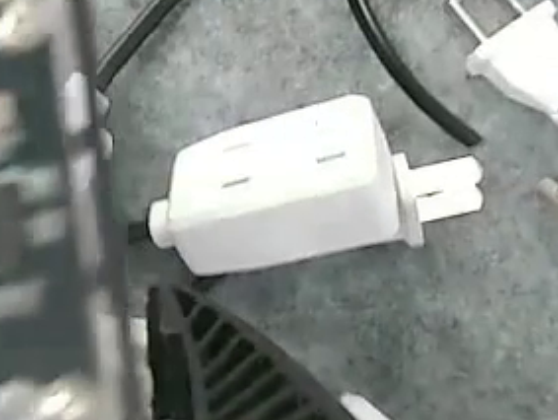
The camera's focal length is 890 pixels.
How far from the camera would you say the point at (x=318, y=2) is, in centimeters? 25.3 centimeters
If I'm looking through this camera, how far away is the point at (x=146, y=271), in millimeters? 228 millimeters
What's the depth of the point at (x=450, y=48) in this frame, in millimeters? 252 millimeters
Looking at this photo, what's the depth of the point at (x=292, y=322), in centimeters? 23.6 centimeters
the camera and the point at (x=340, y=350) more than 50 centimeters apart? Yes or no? no
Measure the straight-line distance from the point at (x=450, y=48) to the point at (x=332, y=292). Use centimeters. 7.5 centimeters
